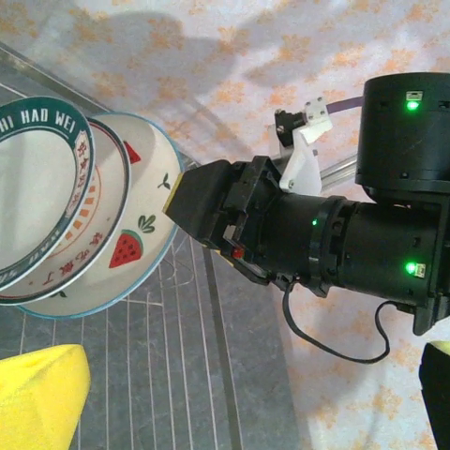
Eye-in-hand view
If you faced the camera, which of your ears, left or right, would be farther from the speckled plate near (96, 224)? left
If the green-rimmed plate near (24, 158) were pushed to the right in the image, would it end up nearer the photo's centre? yes
